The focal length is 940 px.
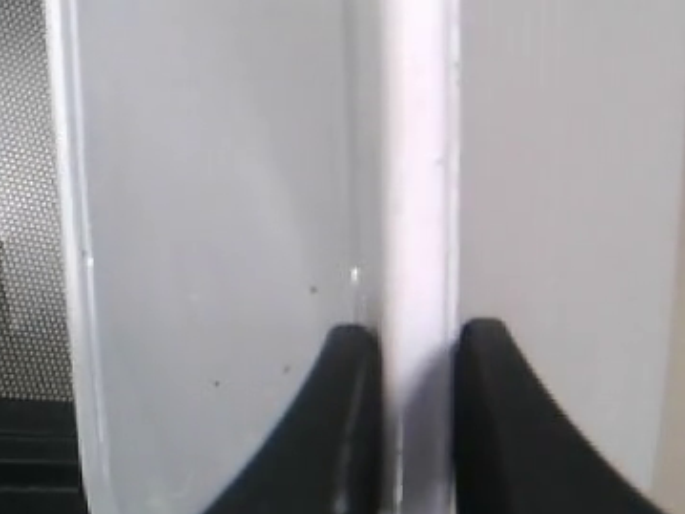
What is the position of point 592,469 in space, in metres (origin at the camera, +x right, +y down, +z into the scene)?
(0.022, 0.018, 0.083)

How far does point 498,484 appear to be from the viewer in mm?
82

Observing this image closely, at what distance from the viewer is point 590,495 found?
79 mm

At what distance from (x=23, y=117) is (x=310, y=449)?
29.7 centimetres

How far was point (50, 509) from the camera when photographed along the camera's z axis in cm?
36.0

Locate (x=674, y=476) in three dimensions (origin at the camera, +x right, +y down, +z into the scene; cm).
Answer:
(9.7, 6.3, 27.9)

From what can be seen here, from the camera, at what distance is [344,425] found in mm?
93

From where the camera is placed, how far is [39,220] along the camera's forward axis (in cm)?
36.3

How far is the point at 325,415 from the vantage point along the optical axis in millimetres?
95

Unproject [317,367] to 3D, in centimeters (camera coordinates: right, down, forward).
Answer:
(-0.3, 1.2, 10.5)

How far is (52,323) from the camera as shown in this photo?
1.217ft

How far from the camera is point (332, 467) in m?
0.086

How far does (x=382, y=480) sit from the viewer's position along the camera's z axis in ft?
0.353
